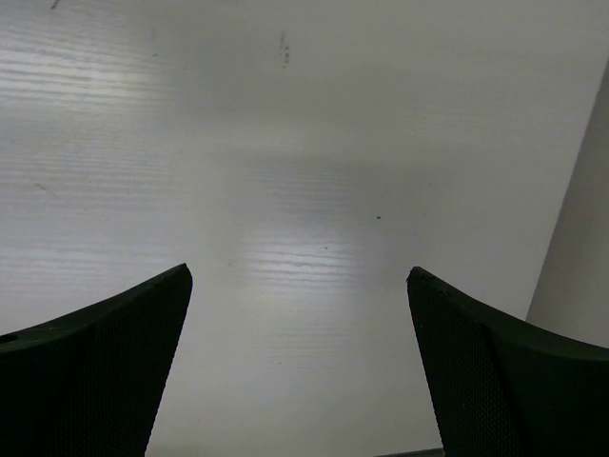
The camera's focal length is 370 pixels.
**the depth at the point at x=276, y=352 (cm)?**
about 28.5 cm

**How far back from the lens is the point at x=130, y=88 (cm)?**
about 20.6 cm

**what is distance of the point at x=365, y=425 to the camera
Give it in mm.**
about 332 mm

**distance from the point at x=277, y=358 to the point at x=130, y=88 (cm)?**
about 21.0 cm

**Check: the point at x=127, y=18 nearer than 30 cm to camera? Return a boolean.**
true

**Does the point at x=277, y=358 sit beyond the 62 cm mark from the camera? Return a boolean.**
false

